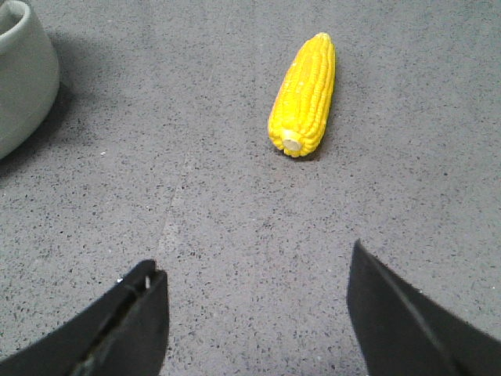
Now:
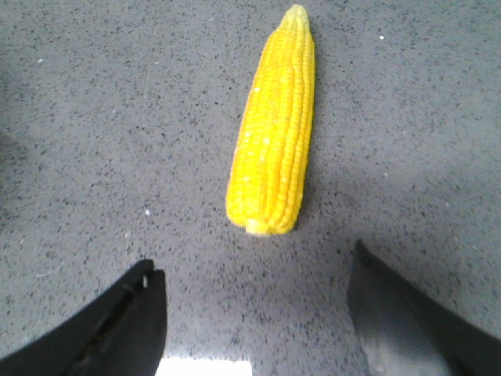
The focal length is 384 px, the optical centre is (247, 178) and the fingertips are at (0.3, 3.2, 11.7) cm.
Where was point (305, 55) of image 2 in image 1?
[329, 50]
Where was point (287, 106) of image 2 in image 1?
[316, 69]
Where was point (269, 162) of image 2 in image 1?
[303, 94]
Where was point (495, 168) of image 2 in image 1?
[472, 135]
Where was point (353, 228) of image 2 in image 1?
[363, 162]
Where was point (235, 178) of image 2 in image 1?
[276, 106]
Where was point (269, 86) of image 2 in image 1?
[304, 60]
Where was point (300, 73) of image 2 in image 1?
[325, 56]
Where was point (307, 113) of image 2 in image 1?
[330, 79]
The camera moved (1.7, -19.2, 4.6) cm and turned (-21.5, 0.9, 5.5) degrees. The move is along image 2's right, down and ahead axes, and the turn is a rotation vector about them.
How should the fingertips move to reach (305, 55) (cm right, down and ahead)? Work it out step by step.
Match in image 1: (329, 50)
Lens distortion: small
Corrected for the turn = (329, 50) rotated by (21.5, -0.9, -5.5) degrees = (318, -152)
Shift in y = -152 - 55 = -207 px
Pixels from centre = -152 - 178 = -330 px
Depth = (focal length * move down - pixels from centre * move ahead) / shift = (384 * (-19.2) - (-330) * 4.6) / (-207) = (-7372.8 - (-1518)) / (-207) = -5854.8 / (-207) = 28.3 cm
Right of the camera = (x - centre x) * depth / focal length = (305 - 247) * 28.3 / 384 = 4.3 cm
Down from the camera = (y - centre y) * depth / focal length = (55 - 178) * 28.3 / 384 = -9.1 cm
Offset = (right, down, depth) - fingertips = (4.3, -9.1, 28.3) - (0.3, 3.2, 11.7) = (4.0, -12.3, 16.6) cm
Would the fingertips close on that exact spot? no
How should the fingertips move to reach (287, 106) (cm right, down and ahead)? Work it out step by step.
Match in image 1: (316, 69)
Lens distortion: small
Corrected for the turn = (316, 69) rotated by (21.5, -0.9, -5.5) degrees = (303, -122)
Shift in y = -122 - 106 = -228 px
Pixels from centre = -122 - 178 = -300 px
Depth = (focal length * move down - pixels from centre * move ahead) / shift = (384 * (-19.2) - (-300) * 4.6) / (-228) = (-7372.8 - (-1380)) / (-228) = -5992.8 / (-228) = 26.3 cm
Right of the camera = (x - centre x) * depth / focal length = (287 - 247) * 26.3 / 384 = 2.7 cm
Down from the camera = (y - centre y) * depth / focal length = (106 - 178) * 26.3 / 384 = -4.9 cm
Offset = (right, down, depth) - fingertips = (2.7, -4.9, 26.3) - (0.3, 3.2, 11.7) = (2.4, -8.1, 14.6) cm
Would the fingertips close on that exact spot? no
